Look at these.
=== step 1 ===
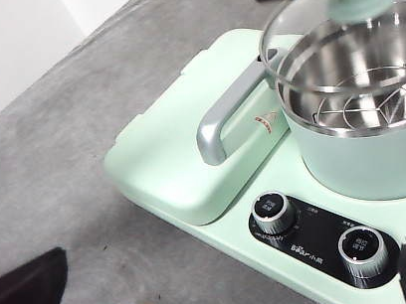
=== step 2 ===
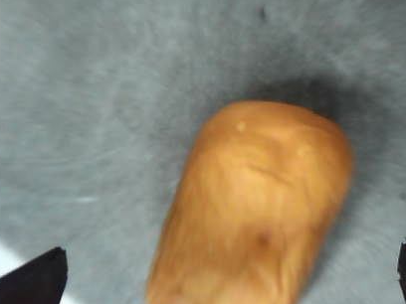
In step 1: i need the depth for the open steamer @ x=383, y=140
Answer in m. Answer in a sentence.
The open steamer @ x=383, y=140 has a depth from the camera of 0.308 meters.

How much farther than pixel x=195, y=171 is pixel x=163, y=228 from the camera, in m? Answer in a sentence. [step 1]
From the viewpoint, pixel x=163, y=228 is farther than pixel x=195, y=171 by approximately 0.092 meters.

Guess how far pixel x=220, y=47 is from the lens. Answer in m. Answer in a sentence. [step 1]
The z-distance from the camera to pixel x=220, y=47 is 0.558 meters.

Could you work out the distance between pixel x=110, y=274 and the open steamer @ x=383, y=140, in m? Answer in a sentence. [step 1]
The real-world distance between pixel x=110, y=274 and the open steamer @ x=383, y=140 is approximately 0.334 meters.

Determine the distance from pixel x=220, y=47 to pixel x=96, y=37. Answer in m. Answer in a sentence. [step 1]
A straight line from pixel x=220, y=47 to pixel x=96, y=37 would be 0.497 meters long.

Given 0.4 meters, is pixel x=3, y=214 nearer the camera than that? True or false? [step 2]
True.

